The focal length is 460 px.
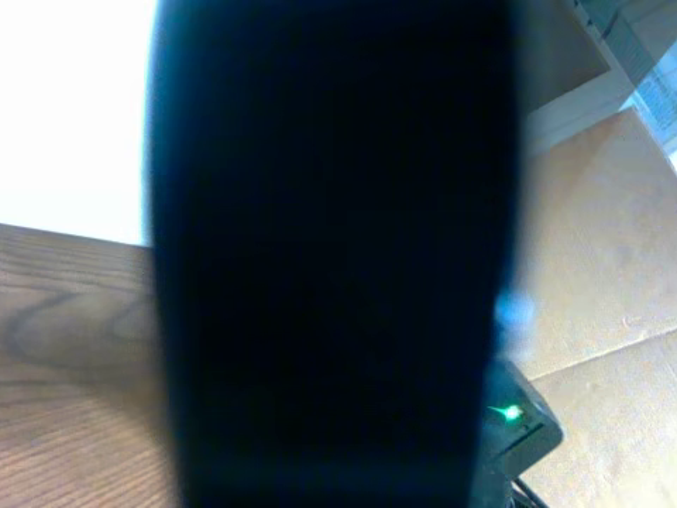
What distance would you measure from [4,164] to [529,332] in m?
0.898

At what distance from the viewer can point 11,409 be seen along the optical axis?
0.311 metres

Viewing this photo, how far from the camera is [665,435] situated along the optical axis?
2.790 feet

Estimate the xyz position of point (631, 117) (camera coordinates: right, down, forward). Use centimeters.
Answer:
(55.6, -26.0, 91.0)

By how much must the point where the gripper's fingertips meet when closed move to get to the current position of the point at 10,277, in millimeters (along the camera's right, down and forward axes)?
(-262, -15, 261)

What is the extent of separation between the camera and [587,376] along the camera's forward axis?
2.935 feet

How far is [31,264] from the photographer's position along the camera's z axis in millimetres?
381

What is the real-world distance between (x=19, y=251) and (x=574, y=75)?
3.245 ft

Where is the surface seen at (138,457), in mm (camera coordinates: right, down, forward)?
(-182, 185, 402)

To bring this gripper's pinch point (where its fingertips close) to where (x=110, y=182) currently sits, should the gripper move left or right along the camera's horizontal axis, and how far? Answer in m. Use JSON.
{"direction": "left", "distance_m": 0.195}

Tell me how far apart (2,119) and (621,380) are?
100.4cm

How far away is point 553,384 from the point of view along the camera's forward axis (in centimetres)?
90.8

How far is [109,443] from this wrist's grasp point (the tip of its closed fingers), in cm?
36.5

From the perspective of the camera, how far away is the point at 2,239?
36.4cm

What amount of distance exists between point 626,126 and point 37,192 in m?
0.987

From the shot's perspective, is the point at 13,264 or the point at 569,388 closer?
the point at 13,264

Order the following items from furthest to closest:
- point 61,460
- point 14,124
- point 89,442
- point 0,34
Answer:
point 89,442 → point 61,460 → point 14,124 → point 0,34

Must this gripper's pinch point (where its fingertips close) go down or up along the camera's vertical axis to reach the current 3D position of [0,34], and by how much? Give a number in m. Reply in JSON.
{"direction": "up", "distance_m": 0.148}

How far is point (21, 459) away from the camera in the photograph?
0.302 m

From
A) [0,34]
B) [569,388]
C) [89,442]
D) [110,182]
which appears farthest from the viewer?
[569,388]

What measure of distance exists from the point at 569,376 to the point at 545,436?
69.2 centimetres

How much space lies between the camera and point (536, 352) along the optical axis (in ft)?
3.023

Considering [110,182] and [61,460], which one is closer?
[61,460]

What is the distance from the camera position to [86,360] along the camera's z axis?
0.394 m

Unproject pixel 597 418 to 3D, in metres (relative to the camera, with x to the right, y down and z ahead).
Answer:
(0.478, 0.305, 0.881)

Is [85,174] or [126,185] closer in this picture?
[85,174]

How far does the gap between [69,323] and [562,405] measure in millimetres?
865
